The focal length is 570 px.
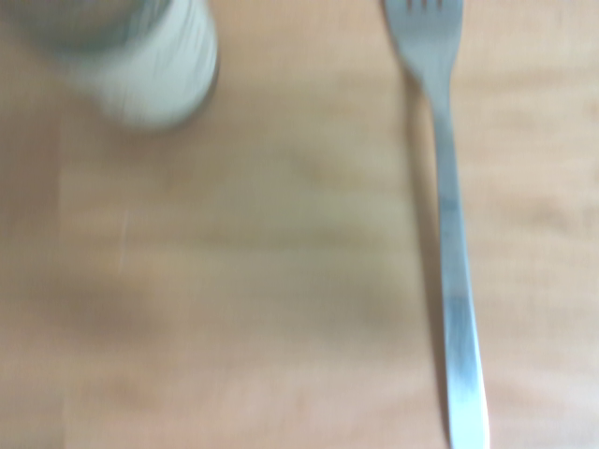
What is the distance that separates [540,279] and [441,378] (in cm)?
5.2

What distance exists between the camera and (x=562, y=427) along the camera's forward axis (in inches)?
8.21

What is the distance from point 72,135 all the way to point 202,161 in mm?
52

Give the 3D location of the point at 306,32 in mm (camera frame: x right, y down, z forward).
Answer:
(2, -74, 225)

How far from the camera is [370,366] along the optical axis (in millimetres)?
212

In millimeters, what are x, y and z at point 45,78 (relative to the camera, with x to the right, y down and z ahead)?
(-100, -56, 225)

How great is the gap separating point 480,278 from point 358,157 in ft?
0.212

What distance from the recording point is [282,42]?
0.225 metres

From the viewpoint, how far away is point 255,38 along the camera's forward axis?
22.5 cm

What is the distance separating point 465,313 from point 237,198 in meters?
0.096

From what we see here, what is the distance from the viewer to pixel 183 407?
0.212 m

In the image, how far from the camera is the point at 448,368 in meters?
0.209

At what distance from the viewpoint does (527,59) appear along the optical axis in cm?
22.1

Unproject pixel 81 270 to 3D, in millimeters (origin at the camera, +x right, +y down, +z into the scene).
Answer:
(-84, 20, 218)

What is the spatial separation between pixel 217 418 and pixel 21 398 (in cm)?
7.4

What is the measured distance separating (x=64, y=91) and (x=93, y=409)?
12.3 centimetres

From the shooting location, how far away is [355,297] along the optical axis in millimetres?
215

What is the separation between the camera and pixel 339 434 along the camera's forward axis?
209mm
